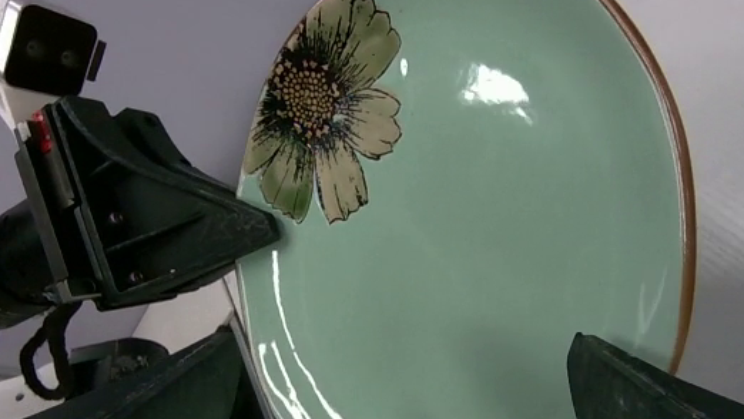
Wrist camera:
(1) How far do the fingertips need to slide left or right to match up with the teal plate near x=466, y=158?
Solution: Right 0.020 metres.
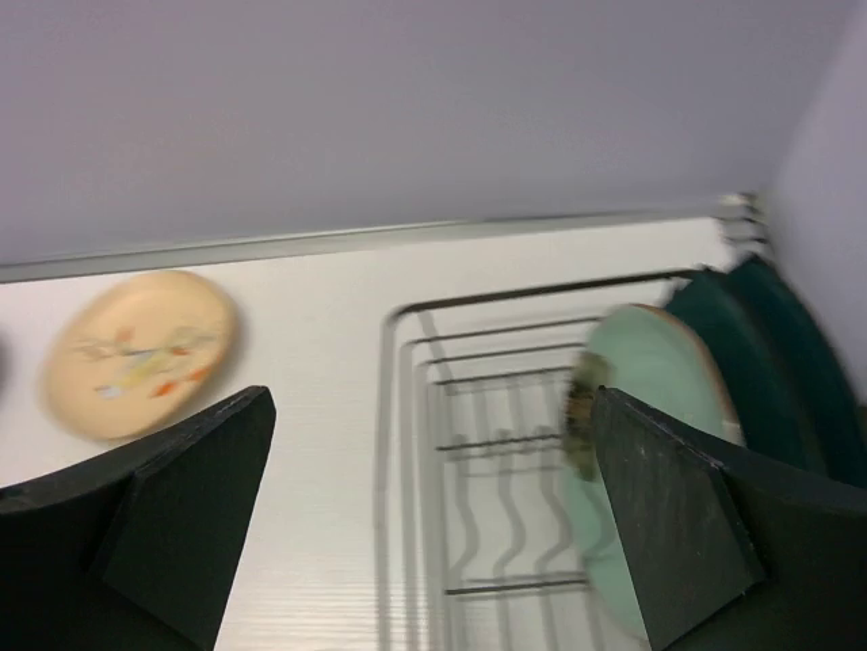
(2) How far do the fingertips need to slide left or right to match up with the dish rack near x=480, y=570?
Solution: Right 0.039 metres.
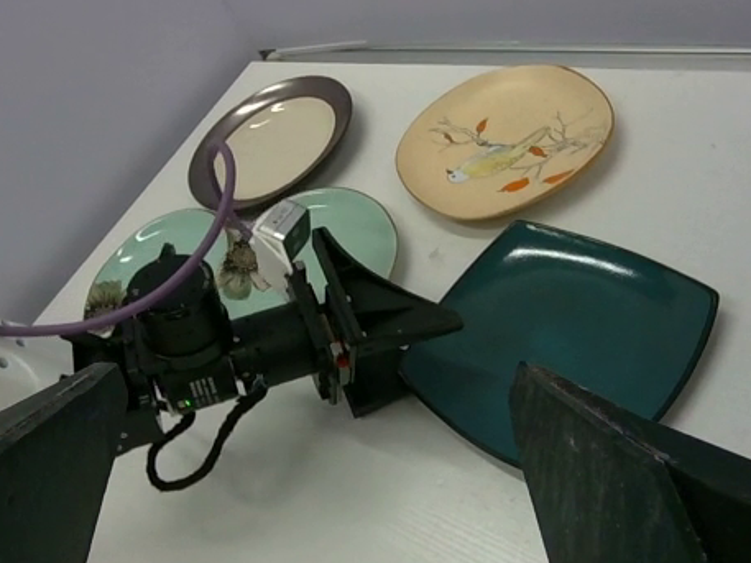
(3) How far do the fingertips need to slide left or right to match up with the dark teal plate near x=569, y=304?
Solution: Right 0.190 metres.
